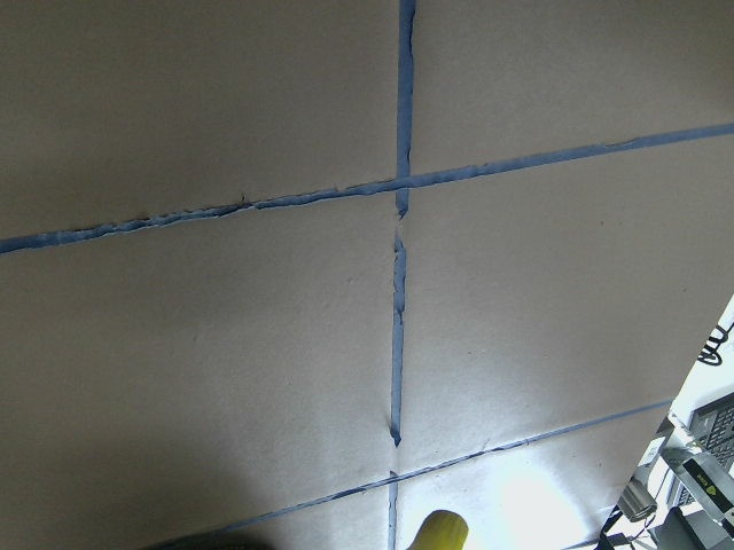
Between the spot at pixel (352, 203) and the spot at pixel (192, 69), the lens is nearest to the spot at pixel (192, 69).
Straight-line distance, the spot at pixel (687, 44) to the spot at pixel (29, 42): 16.3 inches.
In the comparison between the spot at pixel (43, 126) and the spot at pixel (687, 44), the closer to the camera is the spot at pixel (43, 126).
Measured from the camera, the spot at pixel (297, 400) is 19.1 inches away.
